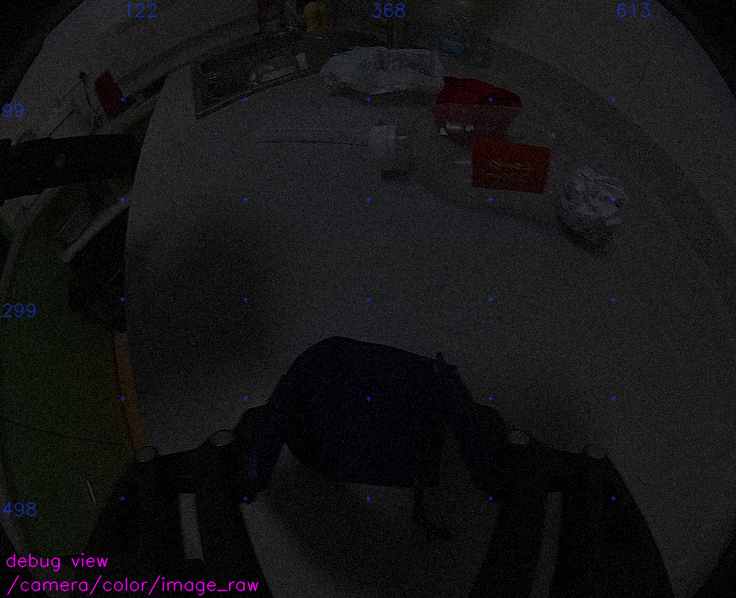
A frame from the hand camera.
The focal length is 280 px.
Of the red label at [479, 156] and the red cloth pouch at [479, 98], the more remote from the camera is the red cloth pouch.
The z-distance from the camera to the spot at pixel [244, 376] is 5.0 inches.
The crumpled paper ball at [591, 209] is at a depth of 4.9 inches.
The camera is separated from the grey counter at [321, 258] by 6.0 inches.
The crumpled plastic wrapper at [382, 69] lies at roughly 7.7 inches from the camera.
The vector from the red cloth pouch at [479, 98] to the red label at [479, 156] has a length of 3.0 inches.
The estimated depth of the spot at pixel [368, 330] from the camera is 5.3 inches.
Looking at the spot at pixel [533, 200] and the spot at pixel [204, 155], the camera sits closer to the spot at pixel [533, 200].
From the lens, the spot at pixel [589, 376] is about 4.7 inches away.
